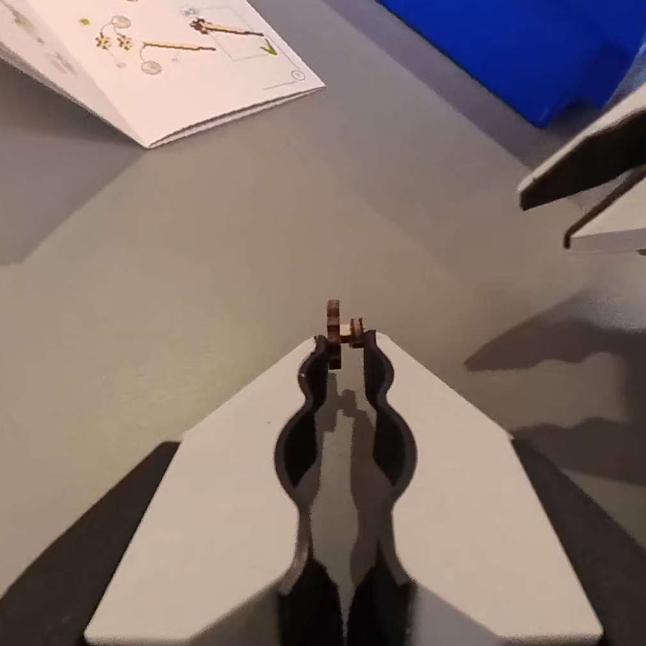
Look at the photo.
### depth from camera for point <592, 117>
About 284 millimeters.

### depth from camera for point <138, 13>
About 246 millimeters.

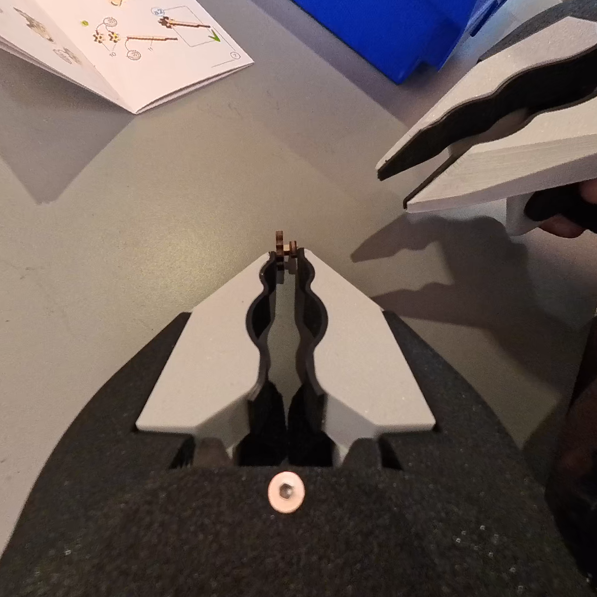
### depth from camera for point <160, 496>
About 50 millimeters.

### depth from camera for point <169, 88>
About 167 millimeters.

